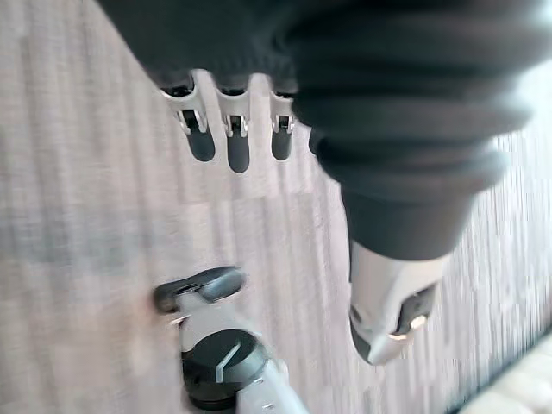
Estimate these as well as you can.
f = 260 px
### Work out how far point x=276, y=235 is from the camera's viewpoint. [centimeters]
67.8 centimeters

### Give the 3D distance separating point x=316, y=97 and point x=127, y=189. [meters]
0.557 meters

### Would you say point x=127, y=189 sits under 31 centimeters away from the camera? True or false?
False

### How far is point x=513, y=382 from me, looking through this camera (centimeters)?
109.8 centimeters

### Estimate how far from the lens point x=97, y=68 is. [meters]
0.496 meters

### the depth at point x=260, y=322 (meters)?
0.659 meters

